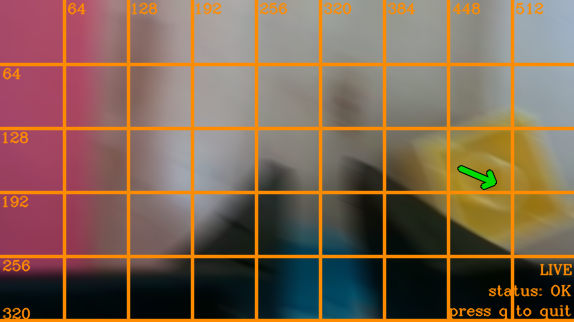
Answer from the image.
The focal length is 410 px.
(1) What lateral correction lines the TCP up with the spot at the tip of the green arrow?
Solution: 0.05 m to the right
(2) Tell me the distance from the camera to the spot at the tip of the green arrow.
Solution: 0.11 m
